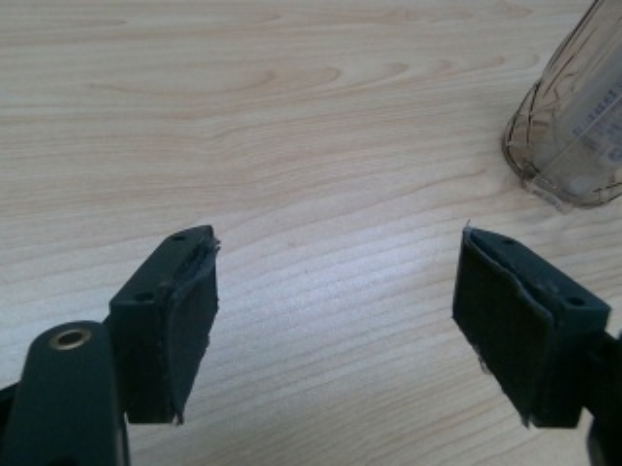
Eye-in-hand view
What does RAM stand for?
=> Random access memory
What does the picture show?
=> Two dark gripper fingers are open above a light wood-grain surface, with a see-through container at the upper right.
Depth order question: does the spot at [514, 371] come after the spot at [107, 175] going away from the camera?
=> no
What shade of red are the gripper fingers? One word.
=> Black
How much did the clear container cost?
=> I can't tell its price from a photo.
